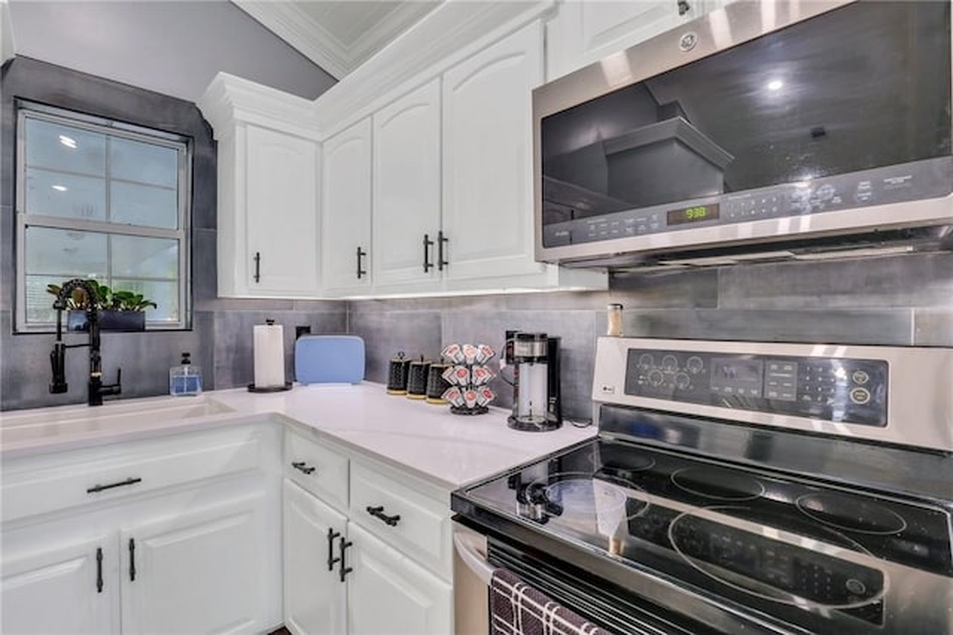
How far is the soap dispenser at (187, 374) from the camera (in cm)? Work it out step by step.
Endpoints: (185, 352), (185, 396)
True size ≈ 19.4 cm
Apparent size = 396 - 352 = 44 px
Focal length ≈ 470 px
Distance from the camera = focal length × true size / apparent size = 470 × 19.4 / 44 = 207.2 cm
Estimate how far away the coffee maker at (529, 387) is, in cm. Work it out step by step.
Endpoints: (531, 332), (534, 431)
True size ≈ 30.5 cm
Apparent size = √((534 - 531)² + (431 - 332)²) = 99 px
Distance from the camera = focal length × true size / apparent size = 470 × 30.5 / 99 = 144.8 cm
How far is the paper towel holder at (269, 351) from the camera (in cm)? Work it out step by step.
Endpoints: (266, 320), (274, 391)
True size ≈ 33.4 cm
Apparent size = √((274 - 266)² + (391 - 320)²) = 71 px
Distance from the camera = focal length × true size / apparent size = 470 × 33.4 / 71 = 221.1 cm
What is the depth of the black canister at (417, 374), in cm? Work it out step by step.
Endpoints: (420, 355), (415, 398)
True size ≈ 18.2 cm
Apparent size = √((420 - 415)² + (398 - 355)²) = 43 px
Distance from the camera = focal length × true size / apparent size = 470 × 18.2 / 43 = 198.9 cm
